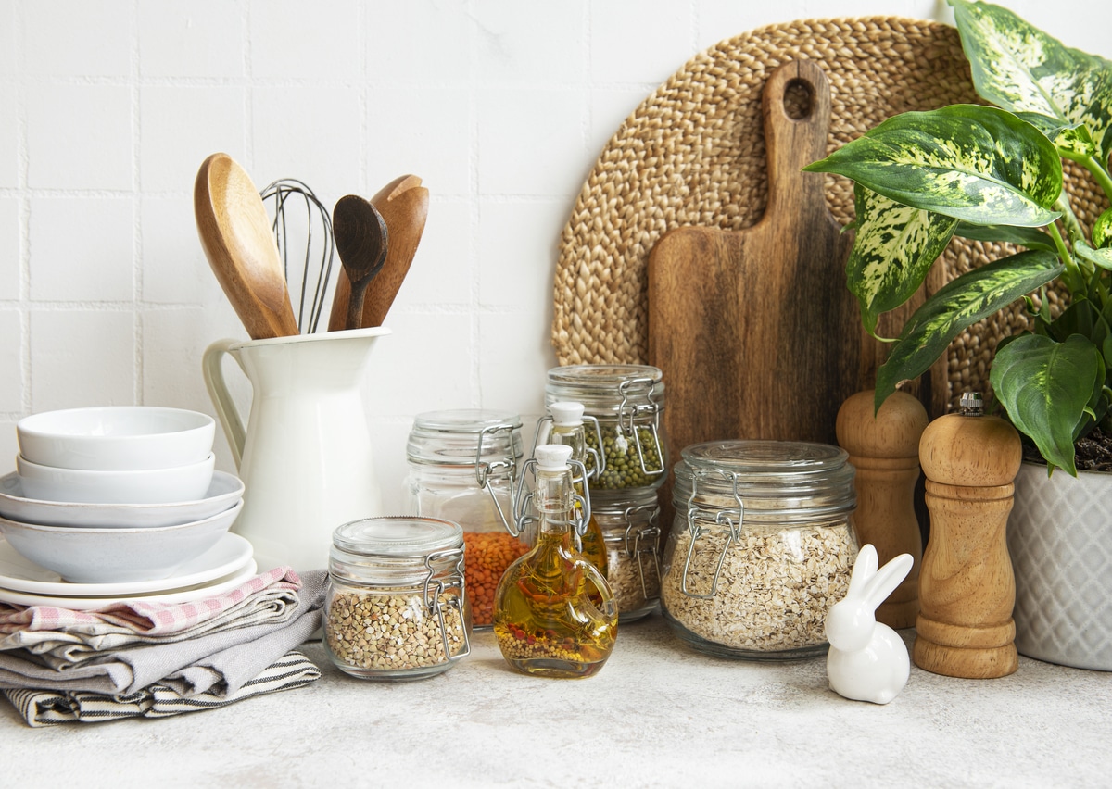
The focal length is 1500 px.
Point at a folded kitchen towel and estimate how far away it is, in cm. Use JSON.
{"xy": [156, 696], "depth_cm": 96.6}
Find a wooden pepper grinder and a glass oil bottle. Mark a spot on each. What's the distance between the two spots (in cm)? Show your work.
Wooden pepper grinder: pixel (967, 544), depth ≈ 105.5 cm
Glass oil bottle: pixel (554, 584), depth ≈ 102.9 cm
Gap across the image ≈ 29.2 cm
Depth gap = 105.5 - 102.9 = 2.6 cm
Distance = √(gap across the image² + depth gap²) = √(29.2² + 2.6²) = 29.3 cm
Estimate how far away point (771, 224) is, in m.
1.221
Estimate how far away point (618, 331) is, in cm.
123.7
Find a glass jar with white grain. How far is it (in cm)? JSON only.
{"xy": [758, 546], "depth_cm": 105.5}
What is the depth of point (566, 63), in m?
1.229
